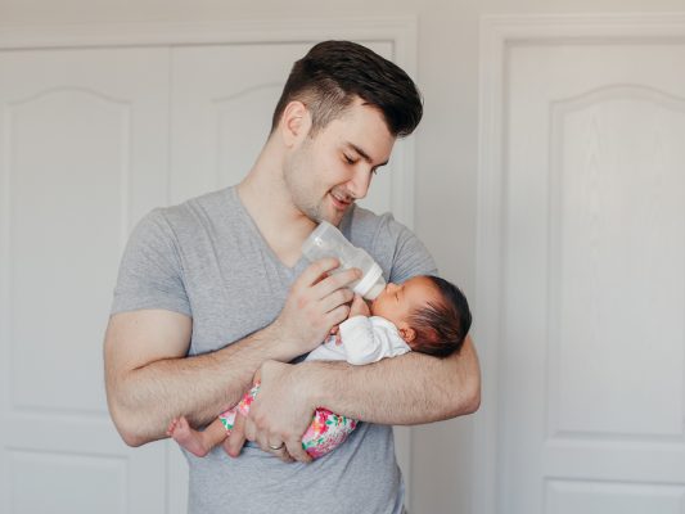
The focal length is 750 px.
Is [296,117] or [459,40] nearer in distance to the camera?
[296,117]

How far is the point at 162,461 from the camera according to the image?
264 cm

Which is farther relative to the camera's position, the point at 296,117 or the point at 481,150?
the point at 481,150

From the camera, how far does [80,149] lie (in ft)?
8.79

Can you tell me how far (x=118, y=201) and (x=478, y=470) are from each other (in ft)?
5.06

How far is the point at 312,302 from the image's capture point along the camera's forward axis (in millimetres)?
1219

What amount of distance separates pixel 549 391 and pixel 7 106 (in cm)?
217

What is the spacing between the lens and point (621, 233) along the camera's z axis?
7.96 feet

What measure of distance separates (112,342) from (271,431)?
306 mm

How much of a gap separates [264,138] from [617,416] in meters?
1.50

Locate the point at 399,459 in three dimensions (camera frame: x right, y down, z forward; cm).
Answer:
(19, 67, 246)

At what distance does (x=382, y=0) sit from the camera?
96.0 inches

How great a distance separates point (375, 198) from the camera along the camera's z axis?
2.46 meters

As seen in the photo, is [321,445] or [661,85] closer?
[321,445]

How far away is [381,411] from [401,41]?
1538mm

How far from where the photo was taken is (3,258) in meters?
2.75

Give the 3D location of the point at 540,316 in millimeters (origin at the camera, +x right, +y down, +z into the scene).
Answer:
(656, 198, 2465)

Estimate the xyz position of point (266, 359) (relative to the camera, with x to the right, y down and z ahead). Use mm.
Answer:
(-124, 167, 1223)

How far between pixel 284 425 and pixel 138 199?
163cm

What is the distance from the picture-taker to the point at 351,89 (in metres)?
1.31

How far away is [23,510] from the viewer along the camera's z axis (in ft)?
9.10
